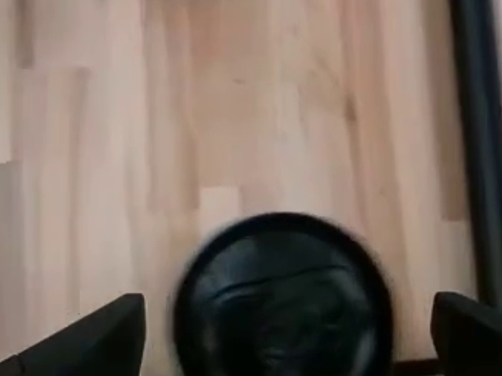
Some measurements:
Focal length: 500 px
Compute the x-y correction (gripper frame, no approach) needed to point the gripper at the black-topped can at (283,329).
0.7cm to the right, 7.9cm down
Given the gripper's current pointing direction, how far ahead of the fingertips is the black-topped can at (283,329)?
11.8cm
